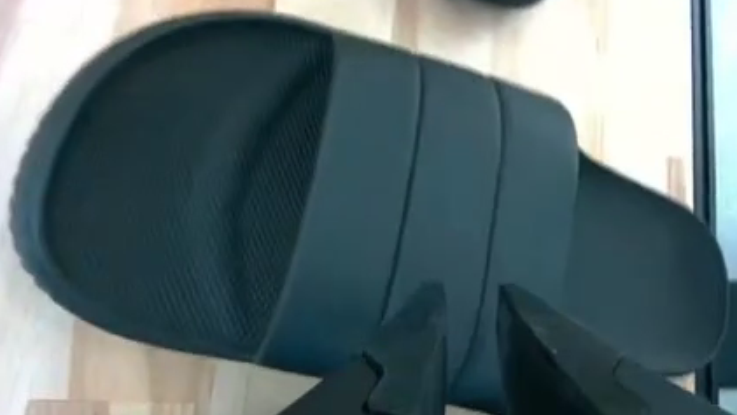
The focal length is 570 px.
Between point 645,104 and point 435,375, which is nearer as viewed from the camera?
point 435,375

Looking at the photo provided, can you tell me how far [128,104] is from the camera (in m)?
0.14

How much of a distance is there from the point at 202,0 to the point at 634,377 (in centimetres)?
16.1

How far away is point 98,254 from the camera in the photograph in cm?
12.9

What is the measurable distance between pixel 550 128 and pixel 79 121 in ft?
0.38

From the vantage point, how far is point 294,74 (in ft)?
0.51

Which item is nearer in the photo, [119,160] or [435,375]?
[435,375]

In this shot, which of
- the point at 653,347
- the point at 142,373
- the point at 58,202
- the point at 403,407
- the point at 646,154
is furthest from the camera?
the point at 646,154

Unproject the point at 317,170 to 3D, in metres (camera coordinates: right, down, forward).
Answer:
(-0.011, -0.009, 0.133)

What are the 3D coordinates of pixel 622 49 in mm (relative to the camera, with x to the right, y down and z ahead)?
(127, -79, 272)

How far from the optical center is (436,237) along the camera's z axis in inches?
5.34

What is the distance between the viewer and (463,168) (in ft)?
0.46

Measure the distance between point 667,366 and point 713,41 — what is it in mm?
227

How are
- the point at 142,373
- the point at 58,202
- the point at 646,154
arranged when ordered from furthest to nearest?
the point at 646,154 > the point at 142,373 > the point at 58,202

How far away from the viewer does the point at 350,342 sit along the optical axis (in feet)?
0.43

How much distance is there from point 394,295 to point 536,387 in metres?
0.06

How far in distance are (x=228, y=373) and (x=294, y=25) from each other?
10.0cm

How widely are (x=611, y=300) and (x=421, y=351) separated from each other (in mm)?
149

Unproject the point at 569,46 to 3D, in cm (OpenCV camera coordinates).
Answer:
(9.3, -7.4, 25.4)

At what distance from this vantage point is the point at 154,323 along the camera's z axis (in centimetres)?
13.3

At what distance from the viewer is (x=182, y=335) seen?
0.14m

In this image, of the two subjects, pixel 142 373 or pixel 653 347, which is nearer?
pixel 142 373

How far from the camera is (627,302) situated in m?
0.20
